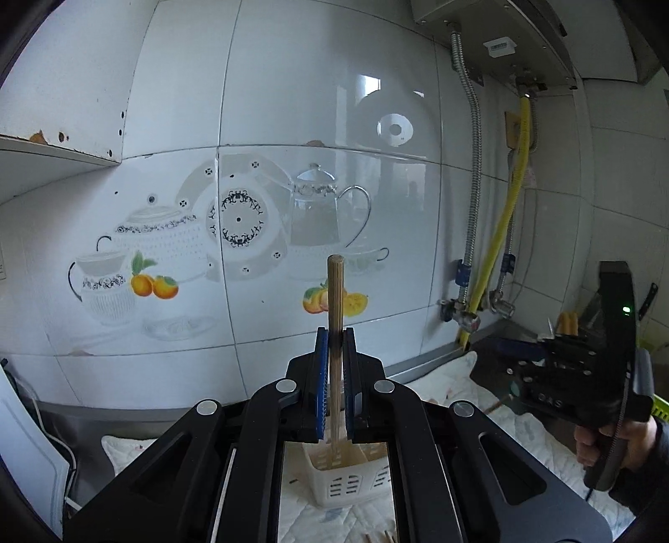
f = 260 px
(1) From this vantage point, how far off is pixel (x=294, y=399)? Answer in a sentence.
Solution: Pixel (x=294, y=399) appears at a camera distance of 7.4 centimetres.
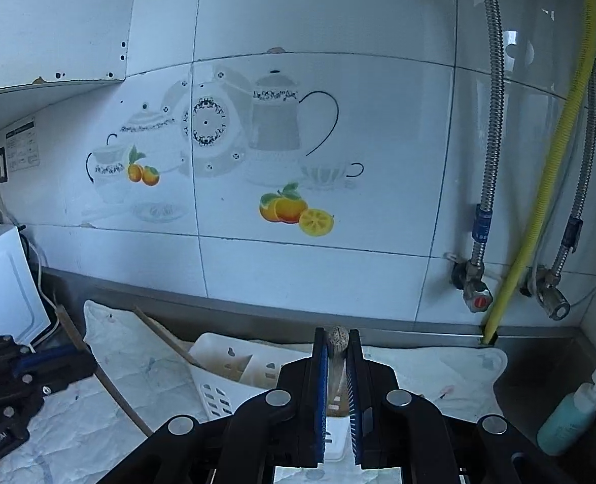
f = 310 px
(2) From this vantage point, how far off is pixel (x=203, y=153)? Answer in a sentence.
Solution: Pixel (x=203, y=153) appears at a camera distance of 39.8 centimetres.
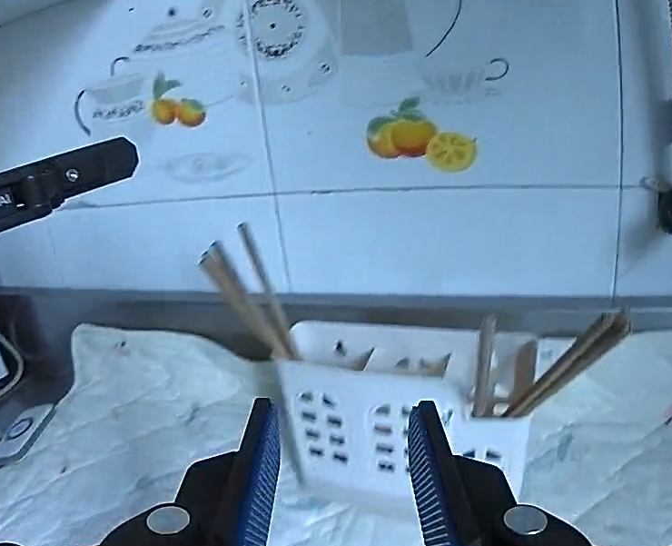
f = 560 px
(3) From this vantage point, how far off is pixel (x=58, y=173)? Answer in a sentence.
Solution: Pixel (x=58, y=173) appears at a camera distance of 18.7 centimetres.
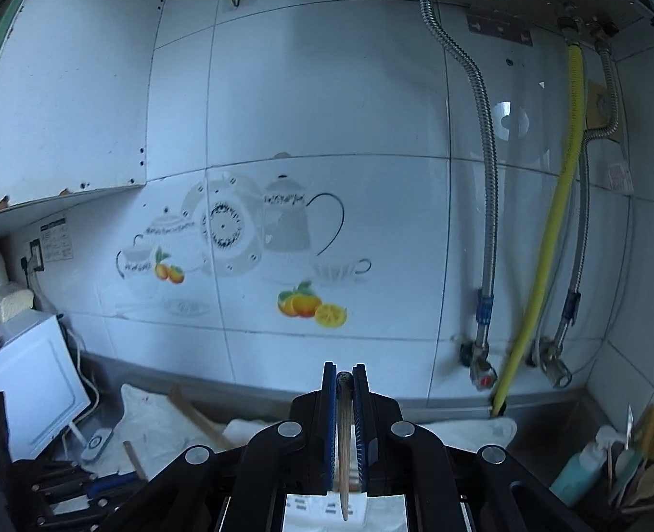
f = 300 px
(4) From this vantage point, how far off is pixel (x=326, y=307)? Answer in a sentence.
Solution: Pixel (x=326, y=307) appears at a camera distance of 40.8 centimetres.
